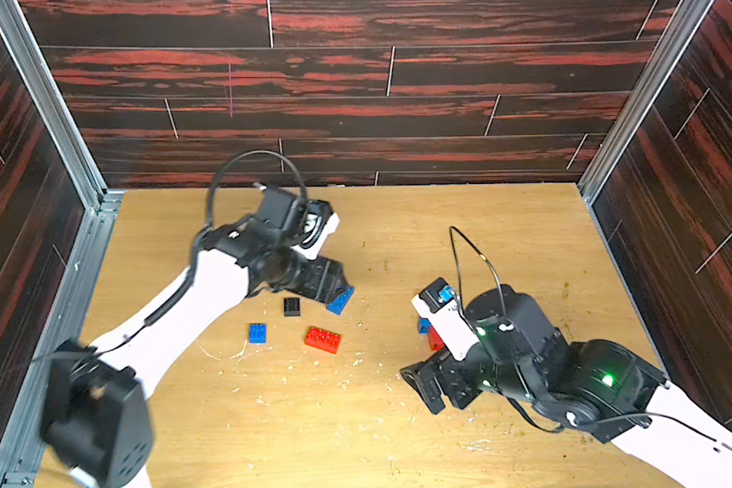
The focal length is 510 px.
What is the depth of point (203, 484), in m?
0.831
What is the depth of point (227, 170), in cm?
74.8
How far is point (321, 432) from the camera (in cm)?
88.3
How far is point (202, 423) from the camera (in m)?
0.899
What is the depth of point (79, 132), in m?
1.123
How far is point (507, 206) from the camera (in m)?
1.211
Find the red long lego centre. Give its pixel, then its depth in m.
(317, 338), 0.967 m
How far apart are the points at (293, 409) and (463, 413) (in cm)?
29.7
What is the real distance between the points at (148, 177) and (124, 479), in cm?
87.2
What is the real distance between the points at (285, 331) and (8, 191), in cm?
56.6
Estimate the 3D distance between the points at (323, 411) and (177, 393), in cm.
26.4
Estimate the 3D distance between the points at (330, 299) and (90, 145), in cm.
73.2
